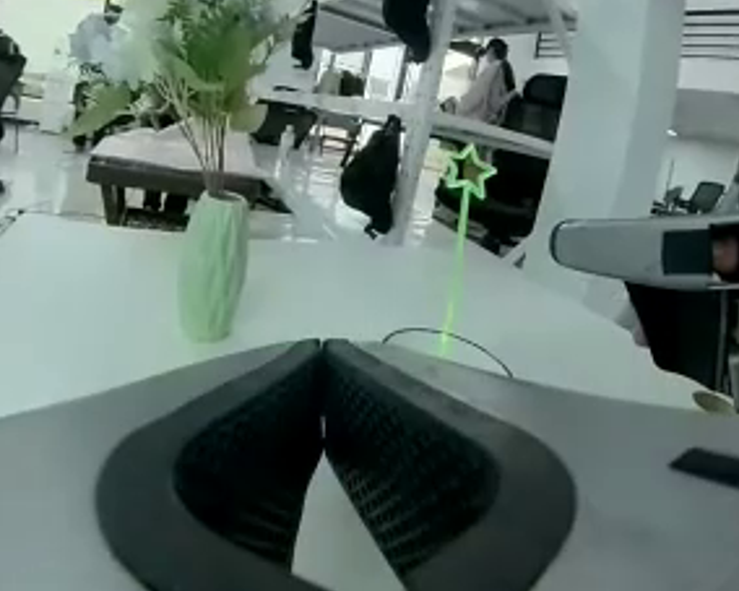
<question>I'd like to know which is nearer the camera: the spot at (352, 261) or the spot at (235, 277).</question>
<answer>The spot at (235, 277).</answer>
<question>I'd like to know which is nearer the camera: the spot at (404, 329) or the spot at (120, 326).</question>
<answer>The spot at (120, 326).</answer>
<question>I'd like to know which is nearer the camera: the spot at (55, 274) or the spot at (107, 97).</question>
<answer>The spot at (107, 97).</answer>
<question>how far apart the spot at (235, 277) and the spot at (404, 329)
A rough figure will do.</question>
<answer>23 cm.</answer>
